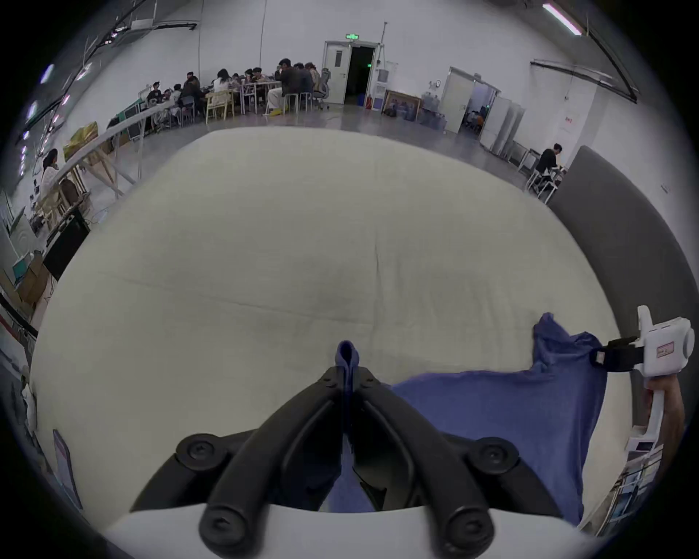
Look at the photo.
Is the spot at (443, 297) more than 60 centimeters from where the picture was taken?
No.
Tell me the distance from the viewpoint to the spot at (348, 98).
489.2 centimeters.
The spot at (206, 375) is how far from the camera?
18.2 centimeters.
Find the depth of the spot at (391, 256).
32.7 centimeters.
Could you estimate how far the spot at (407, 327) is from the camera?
25.5 centimeters.
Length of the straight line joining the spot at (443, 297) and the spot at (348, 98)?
743.0 centimeters.
